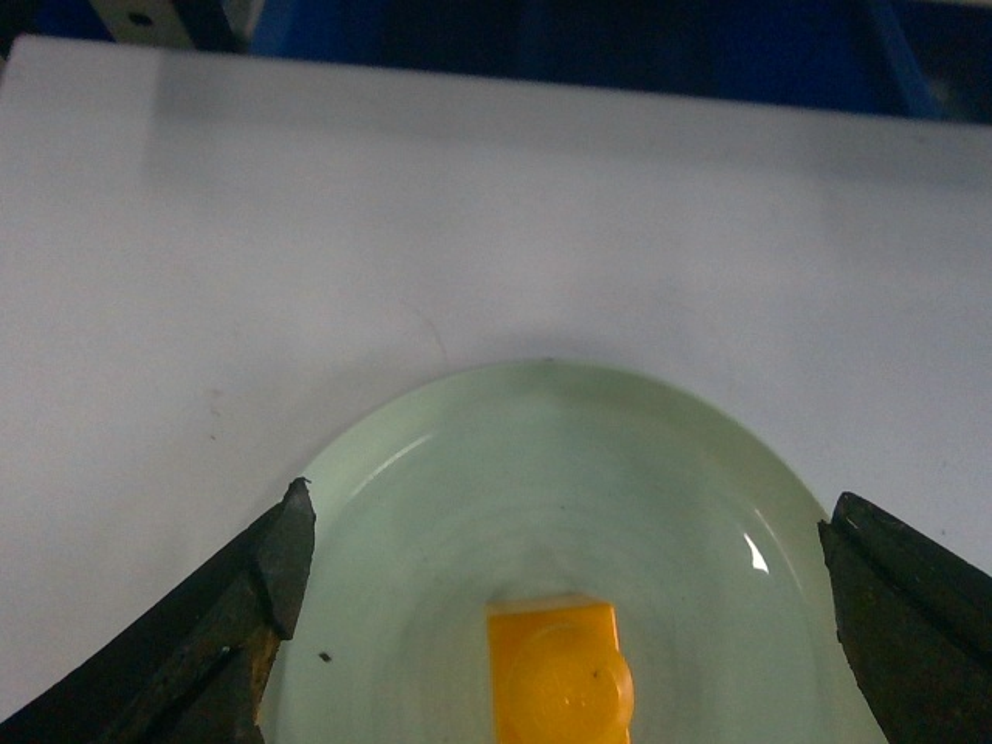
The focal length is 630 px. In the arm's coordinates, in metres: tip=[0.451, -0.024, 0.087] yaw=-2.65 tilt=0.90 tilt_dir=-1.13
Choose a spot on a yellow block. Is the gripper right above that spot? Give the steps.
Yellow block: at (563, 685)
Going straight down, the gripper lands at: (524, 572)
Gap right in the image ≈ 0.003 m
Gap up in the image ≈ -0.026 m
Image right, in the arm's axes = (cos(yaw), sin(yaw)) = (cos(-2.65), sin(-2.65)) = (-0.882, -0.472)
Image up, in the arm's axes = (-sin(yaw), cos(yaw)) = (0.472, -0.882)
Move = gap right × image right + gap up × image up = 0.003 × (-0.882, -0.472) + (-0.026) × (0.472, -0.882) = (-0.015, 0.022) m
Goal = tip + move = (0.451, -0.024) + (-0.015, 0.022) = (0.436, -0.002) m
Length of the move = √((-0.015)² + 0.022²) = 0.027 m
Lined up (within 0.02 m)? 0.027 ≥ 0.02, so no
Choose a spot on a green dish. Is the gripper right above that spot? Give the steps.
Green dish: at (532, 479)
Going straight down, the gripper lands at: (524, 572)
Gap right in the image ≈ 0.003 m
Gap up in the image ≈ 0.026 m
Image right, in the arm's axes = (cos(yaw), sin(yaw)) = (cos(-2.65), sin(-2.65)) = (-0.882, -0.472)
Image up, in the arm's axes = (-sin(yaw), cos(yaw)) = (0.472, -0.882)
Move = gap right × image right + gap up × image up = 0.003 × (-0.882, -0.472) + 0.026 × (0.472, -0.882) = (0.010, -0.024) m
Goal = tip + move = (0.451, -0.024) + (0.010, -0.024) = (0.461, -0.048) m
Length of the move = √(0.010² + (-0.024)²) = 0.026 m
Lined up (within 0.02 m)? 0.026 ≥ 0.02, so no
